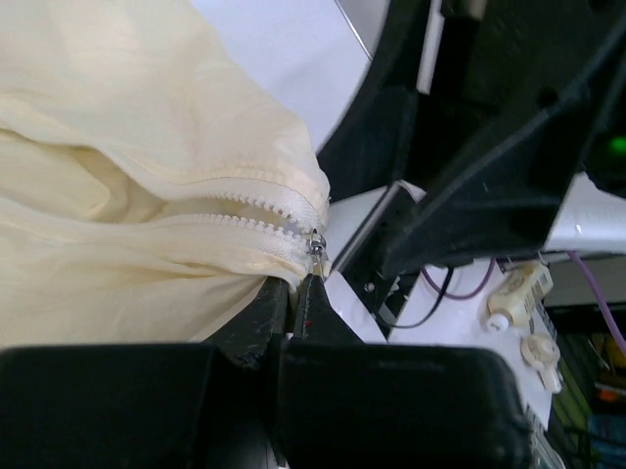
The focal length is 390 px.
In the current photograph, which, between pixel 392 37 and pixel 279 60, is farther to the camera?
pixel 279 60

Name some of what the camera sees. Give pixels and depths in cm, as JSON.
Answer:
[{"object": "zipper slider", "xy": [315, 242], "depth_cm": 15.0}]

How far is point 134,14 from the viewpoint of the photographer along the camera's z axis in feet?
1.022

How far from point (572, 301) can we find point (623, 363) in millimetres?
1612

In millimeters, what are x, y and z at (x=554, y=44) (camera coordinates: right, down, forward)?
(82, -66, 130)

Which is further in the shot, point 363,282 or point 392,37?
point 363,282

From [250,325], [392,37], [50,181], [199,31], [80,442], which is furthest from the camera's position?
[199,31]

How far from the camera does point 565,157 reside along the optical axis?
141mm

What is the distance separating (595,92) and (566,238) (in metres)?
0.319

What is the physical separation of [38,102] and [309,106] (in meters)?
0.299

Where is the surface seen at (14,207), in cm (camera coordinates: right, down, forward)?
(-19.2, -2.0, 24.4)

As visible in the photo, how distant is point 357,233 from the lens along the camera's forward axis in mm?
499

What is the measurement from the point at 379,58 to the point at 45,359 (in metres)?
0.188

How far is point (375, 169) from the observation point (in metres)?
0.200

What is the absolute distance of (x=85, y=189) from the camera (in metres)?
0.278

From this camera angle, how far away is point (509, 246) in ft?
0.517

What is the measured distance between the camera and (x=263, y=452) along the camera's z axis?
7.6cm

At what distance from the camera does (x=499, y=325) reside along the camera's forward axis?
25.09 inches
